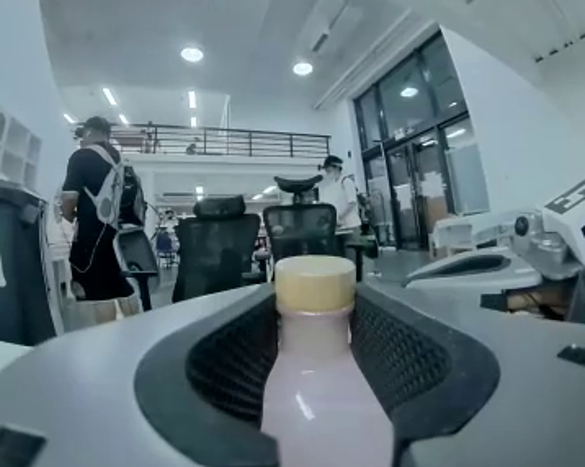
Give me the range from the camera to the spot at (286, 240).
Close to 191 centimetres.
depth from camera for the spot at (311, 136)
I'd say 796 centimetres.
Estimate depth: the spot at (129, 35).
430 centimetres.
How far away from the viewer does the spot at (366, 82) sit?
605 centimetres.
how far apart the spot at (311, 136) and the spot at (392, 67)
Straight line: 358 centimetres.
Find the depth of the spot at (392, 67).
Close to 531 centimetres.
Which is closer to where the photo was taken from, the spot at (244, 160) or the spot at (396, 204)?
Should be the spot at (396, 204).
